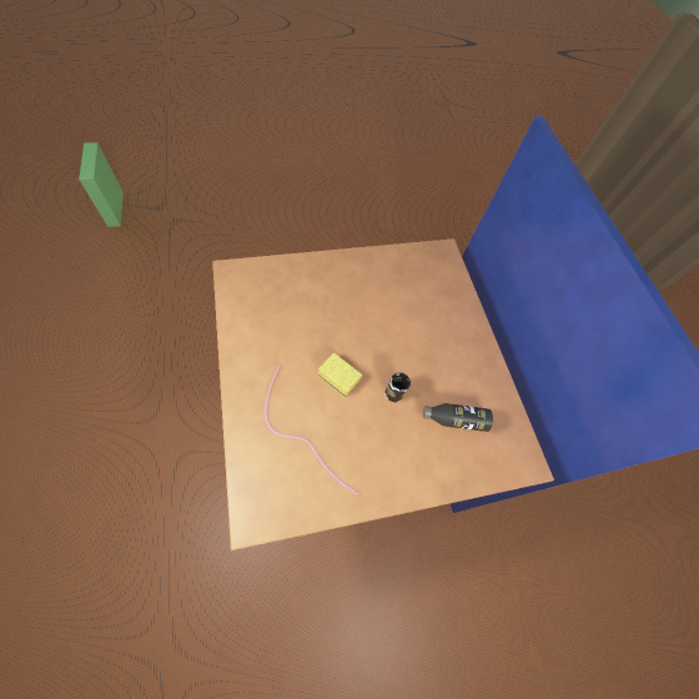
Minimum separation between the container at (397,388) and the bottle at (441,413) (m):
0.052 metres
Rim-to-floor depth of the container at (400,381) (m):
0.068 metres
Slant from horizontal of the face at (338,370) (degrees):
0°
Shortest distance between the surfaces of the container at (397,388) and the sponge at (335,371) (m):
0.065 metres
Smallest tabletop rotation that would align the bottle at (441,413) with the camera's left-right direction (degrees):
6°
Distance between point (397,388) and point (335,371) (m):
0.161 metres
